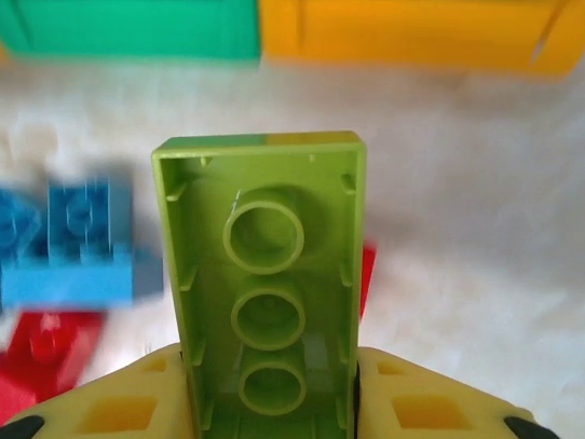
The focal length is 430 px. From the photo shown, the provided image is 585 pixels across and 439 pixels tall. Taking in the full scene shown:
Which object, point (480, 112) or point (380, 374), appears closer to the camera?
point (380, 374)

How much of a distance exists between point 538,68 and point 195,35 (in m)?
0.133

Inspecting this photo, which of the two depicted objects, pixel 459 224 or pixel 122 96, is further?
pixel 122 96

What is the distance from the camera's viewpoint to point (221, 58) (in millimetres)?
173

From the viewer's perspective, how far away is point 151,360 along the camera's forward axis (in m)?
0.082

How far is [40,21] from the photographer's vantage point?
0.175 meters

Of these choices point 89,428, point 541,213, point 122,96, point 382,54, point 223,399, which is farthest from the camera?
point 122,96

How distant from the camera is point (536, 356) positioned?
187 millimetres

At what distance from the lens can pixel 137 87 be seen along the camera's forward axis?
214 mm

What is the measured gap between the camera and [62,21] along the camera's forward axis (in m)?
0.173

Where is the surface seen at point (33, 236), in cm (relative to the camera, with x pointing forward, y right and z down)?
(19.1, -12.0, 0.8)

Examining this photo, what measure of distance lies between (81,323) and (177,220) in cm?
14.8

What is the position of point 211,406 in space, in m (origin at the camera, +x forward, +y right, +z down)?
(0.088, -0.017, 0.039)

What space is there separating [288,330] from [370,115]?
14.3 centimetres

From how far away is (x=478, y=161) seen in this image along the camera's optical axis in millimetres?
194

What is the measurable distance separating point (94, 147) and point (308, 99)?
0.113 meters

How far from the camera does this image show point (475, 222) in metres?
0.193

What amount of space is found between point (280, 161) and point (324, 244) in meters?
0.017

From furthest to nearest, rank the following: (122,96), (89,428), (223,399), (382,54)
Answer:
1. (122,96)
2. (382,54)
3. (223,399)
4. (89,428)

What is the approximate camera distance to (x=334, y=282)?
8.1 cm

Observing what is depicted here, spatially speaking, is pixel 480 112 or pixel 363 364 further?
pixel 480 112

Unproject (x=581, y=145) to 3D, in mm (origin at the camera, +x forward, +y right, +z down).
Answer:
(189, 126, -33)
